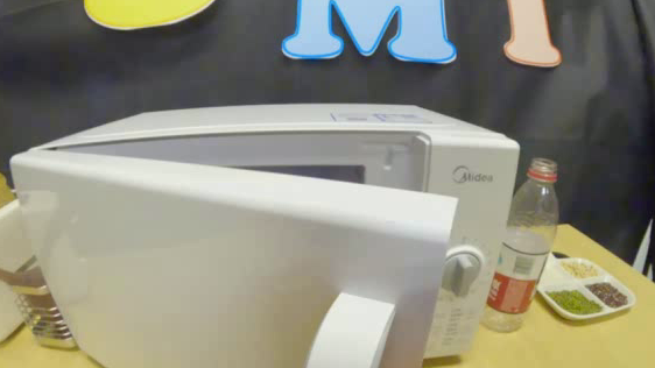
Between the boxy white microwave oven located at (330, 141) and the divided white dish located at (585, 288), which is nearer the lens? The boxy white microwave oven.
Compare the depth of pixel (523, 230) and pixel (592, 77); which is closer to the camera? Pixel (523, 230).
Depth reading at pixel (458, 114)? No need to be exact. 75 cm.
Distance of pixel (647, 174) from the lens? No need to be exact. 79 cm.
Does pixel (571, 124) or pixel (532, 280) sit farther from the camera? Pixel (571, 124).
